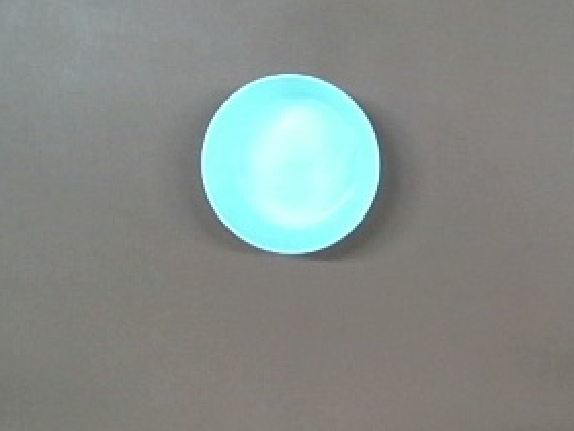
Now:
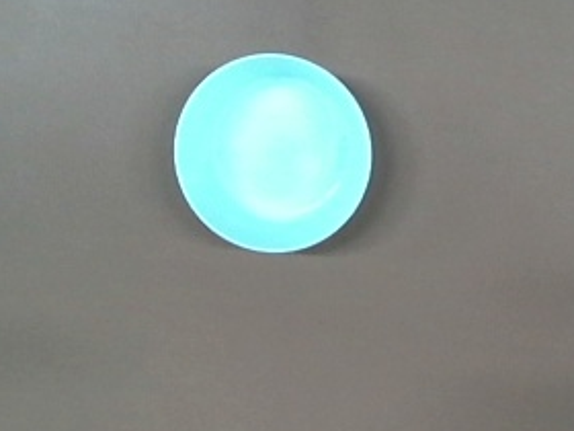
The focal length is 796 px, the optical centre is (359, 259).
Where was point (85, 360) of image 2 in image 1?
[110, 356]
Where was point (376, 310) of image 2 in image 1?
[382, 312]
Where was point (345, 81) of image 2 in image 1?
[357, 100]
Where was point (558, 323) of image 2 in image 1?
[550, 325]
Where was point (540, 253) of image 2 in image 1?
[533, 259]
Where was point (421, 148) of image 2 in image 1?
[424, 162]
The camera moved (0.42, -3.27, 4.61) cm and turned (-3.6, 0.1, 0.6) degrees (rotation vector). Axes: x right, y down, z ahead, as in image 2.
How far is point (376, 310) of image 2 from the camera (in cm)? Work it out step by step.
Same point in image 1: (382, 312)
Lens distortion: small
Corrected for the turn = (382, 312) rotated by (3.6, -0.1, -0.6) degrees = (381, 262)
Shift in y = 262 − 310 = -48 px
Pixels from centre = 262 − 259 = 3 px
Depth = (focal length × move down − pixels from centre × move ahead) / shift = (796 × (-3.27) − 3 × 4.61) / (-48) = (-2602.92 − 13.83) / (-48) = -2616.75 / (-48) = 54.5 cm
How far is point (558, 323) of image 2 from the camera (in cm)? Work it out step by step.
Same point in image 1: (550, 325)
Lens distortion: small
Corrected for the turn = (550, 325) rotated by (3.6, -0.1, -0.6) degrees = (548, 273)
Shift in y = 273 − 323 = -50 px
Pixels from centre = 273 − 259 = 14 px
Depth = (focal length × move down − pixels from centre × move ahead) / shift = (796 × (-3.27) − 14 × 4.61) / (-50) = (-2602.92 − 64.54) / (-50) = -2667.46 / (-50) = 53.3 cm
